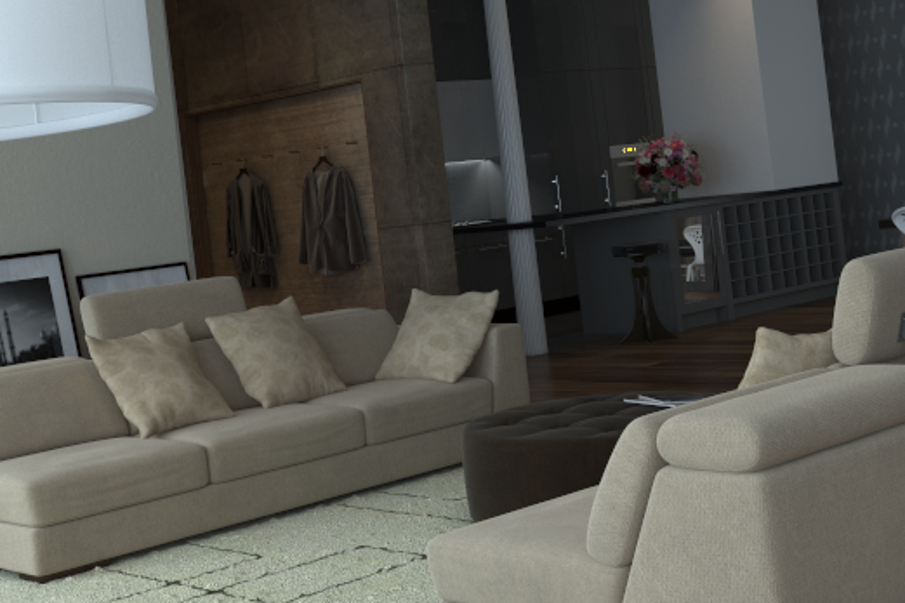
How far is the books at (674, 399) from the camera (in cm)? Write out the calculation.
Endpoints: (630, 400), (701, 399)
Actual size ≈ 25.4 cm
Apparent size = √((701 − 630)² + (400 − 399)²) = 71 px
Focal length ≈ 1540 px
Depth = focal length × actual size ÷ apparent size = 1540 × 25.4 ÷ 71 = 550.9 cm
